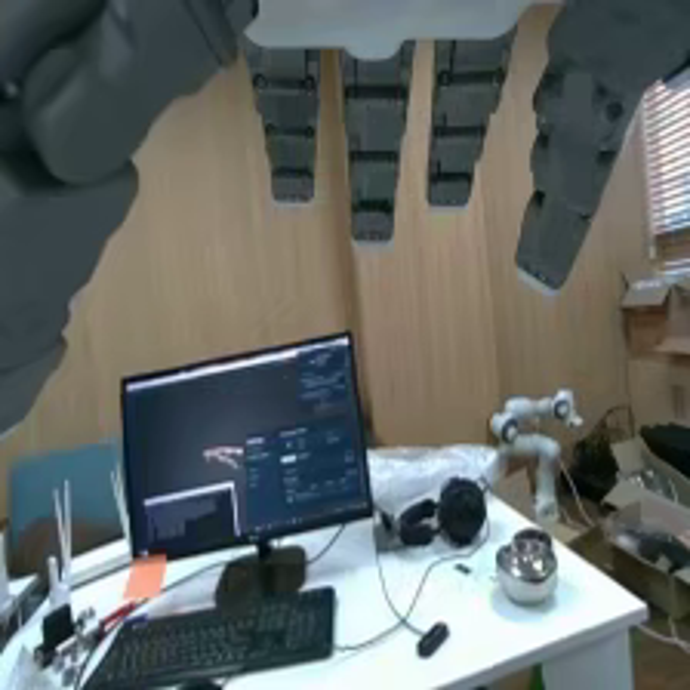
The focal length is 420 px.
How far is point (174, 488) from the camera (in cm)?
94.9
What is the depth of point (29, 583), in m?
1.169
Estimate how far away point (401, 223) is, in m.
2.546
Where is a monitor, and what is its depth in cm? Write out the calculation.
Pixel: (257, 448)
Edges: (126, 470), (364, 440)
Size in pixels = sqrt((364 - 126)^2 + (470 - 440)^2) = 240 px
True size: about 54.3 cm
Depth = focal length * true size / size in pixels = 420 * 54.3 / 240 = 95.0 cm
